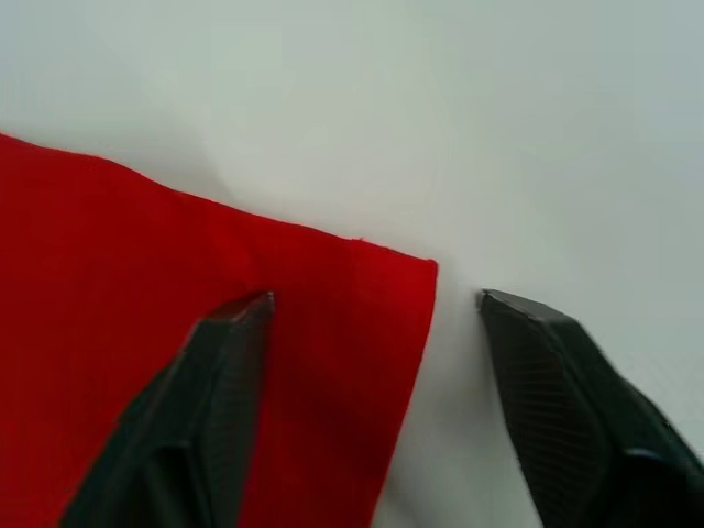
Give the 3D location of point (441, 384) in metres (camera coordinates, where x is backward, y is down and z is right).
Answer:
(-0.095, 0.027, 0.020)

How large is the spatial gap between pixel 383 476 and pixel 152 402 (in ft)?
0.17

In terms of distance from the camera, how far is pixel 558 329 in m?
0.07

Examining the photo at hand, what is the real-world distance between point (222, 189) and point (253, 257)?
0.02 metres

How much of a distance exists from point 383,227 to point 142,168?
0.199ft

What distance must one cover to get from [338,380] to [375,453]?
1.7cm

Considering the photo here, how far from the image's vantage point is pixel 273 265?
0.10m

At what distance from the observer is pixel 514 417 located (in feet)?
0.27

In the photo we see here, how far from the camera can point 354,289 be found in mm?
94

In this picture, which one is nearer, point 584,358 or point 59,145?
point 584,358

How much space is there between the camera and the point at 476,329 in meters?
0.10

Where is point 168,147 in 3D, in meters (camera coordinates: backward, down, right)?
(-0.105, -0.028, -0.045)

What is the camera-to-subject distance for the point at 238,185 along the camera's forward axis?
0.340 ft

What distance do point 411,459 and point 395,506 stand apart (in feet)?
0.03

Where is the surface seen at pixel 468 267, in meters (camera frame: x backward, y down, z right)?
(-0.099, 0.002, 0.026)

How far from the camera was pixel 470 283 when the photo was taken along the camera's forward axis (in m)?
0.10

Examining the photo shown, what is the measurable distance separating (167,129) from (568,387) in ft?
0.34

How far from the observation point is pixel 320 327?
9.6 centimetres

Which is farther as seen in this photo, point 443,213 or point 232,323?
point 443,213

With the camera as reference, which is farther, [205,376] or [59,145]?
[59,145]

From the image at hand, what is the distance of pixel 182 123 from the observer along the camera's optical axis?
106 millimetres
